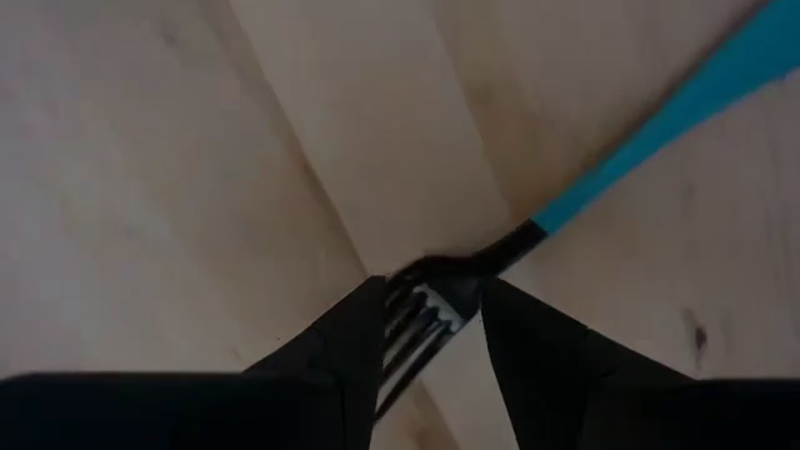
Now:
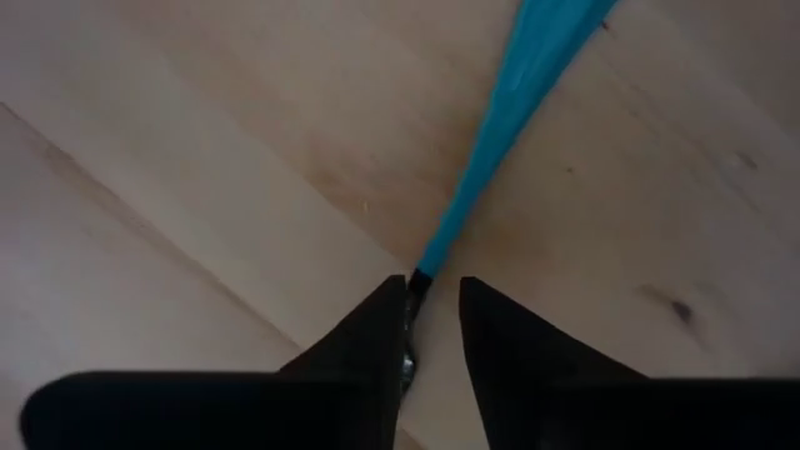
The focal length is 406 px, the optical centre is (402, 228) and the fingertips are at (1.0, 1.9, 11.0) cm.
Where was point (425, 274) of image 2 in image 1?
[540, 227]
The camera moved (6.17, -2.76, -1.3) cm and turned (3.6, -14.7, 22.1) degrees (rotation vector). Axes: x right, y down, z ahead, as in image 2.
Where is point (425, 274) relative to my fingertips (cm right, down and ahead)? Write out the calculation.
In image 1: (540, 227)
Lens distortion: small
Without the rotation = (540, 227) rotated by (-3.6, 14.7, -22.1) degrees = (660, 173)
Shift in x = 660 - 425 = 235 px
Pixels from centre = 660 - 402 = 258 px
Depth = (focal length · move right - pixels from centre · move ahead) / shift = (406 · 6.17 - 258 · (-1.3)) / 235 = (2505.02 - (-335.4)) / 235 = 2840.42 / 235 = 12.1 cm
Right of the camera = (x - centre x) · depth / focal length = (425 - 402) · 12.1 / 406 = 0.7 cm
Down from the camera = (y - centre y) · depth / focal length = (274 - 228) · 12.1 / 406 = 1.4 cm
From the fingertips = (right, down, depth) - fingertips = (0.7, 1.4, 12.1) - (1.0, 1.9, 11.0) = (-0.3, -0.5, 1.1) cm
Is that point where the fingertips would close? maybe
